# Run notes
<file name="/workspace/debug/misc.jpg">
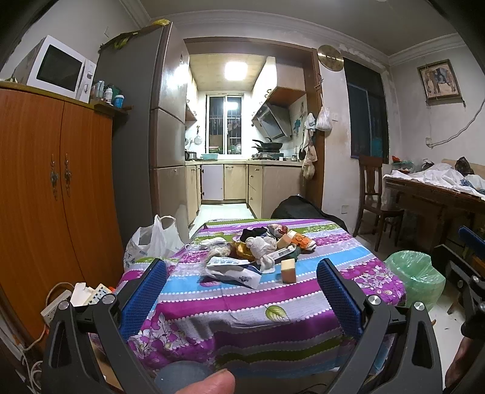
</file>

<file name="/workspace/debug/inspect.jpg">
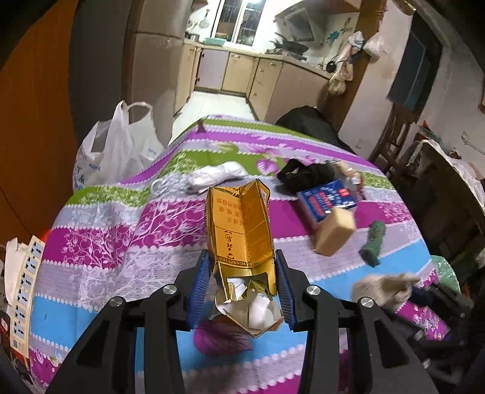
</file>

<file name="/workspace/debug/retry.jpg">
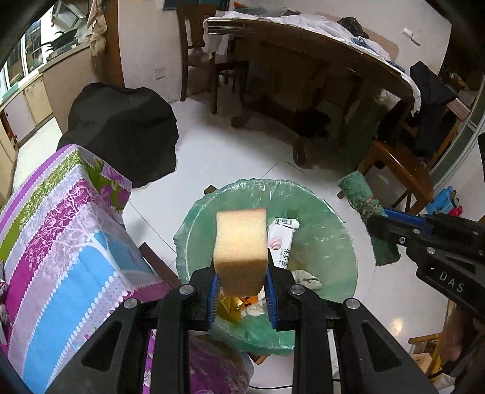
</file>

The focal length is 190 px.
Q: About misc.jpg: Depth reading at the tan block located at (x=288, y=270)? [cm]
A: roughly 37.7 cm
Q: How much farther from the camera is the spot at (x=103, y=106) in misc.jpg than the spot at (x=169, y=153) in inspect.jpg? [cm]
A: 25.8 cm
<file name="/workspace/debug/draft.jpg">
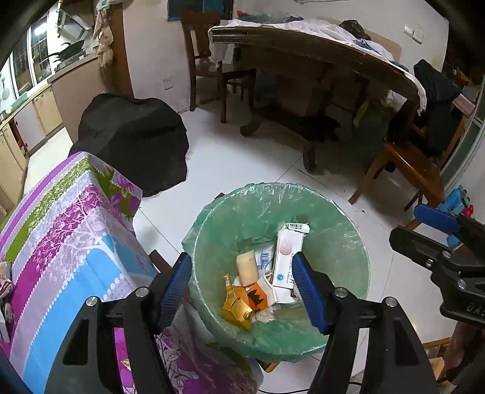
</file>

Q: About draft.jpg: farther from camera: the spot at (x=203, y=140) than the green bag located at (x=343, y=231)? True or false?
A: true
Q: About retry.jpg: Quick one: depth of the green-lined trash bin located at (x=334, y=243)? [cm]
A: roughly 26.3 cm
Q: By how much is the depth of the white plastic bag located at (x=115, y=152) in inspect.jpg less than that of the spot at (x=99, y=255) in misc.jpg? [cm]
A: 29.6 cm
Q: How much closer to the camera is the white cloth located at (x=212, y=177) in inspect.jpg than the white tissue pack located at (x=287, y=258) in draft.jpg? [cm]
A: 6.9 cm
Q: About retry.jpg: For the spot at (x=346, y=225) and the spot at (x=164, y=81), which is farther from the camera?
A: the spot at (x=164, y=81)
